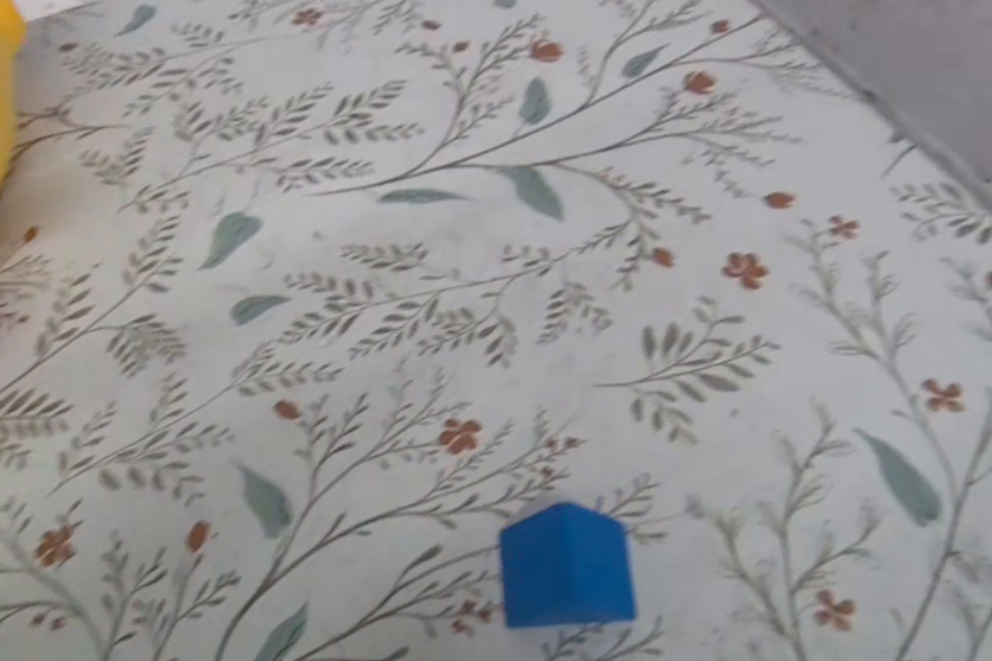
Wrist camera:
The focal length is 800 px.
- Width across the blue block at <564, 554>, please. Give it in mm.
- Roughly 40 mm
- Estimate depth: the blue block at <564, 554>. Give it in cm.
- Roughly 23.3 cm
